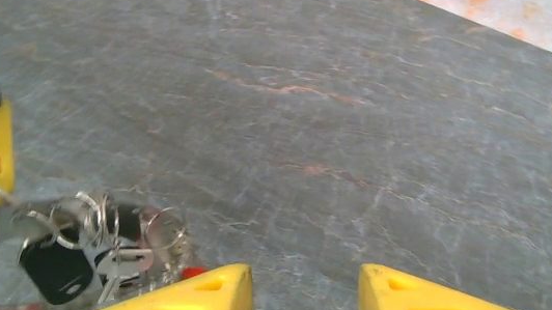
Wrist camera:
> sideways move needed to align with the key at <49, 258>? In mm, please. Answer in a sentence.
The sideways correction needed to align the end effector with the key at <49, 258> is 110 mm left.
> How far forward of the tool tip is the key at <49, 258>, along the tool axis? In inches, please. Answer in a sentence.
The forward offset of the key at <49, 258> from the gripper's fingertips along the tool axis is 2.4 in.
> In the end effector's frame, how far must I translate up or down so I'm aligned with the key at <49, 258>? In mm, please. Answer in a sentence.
The up/down offset of the key at <49, 258> from the tool axis, in the gripper frame, is 52 mm down.
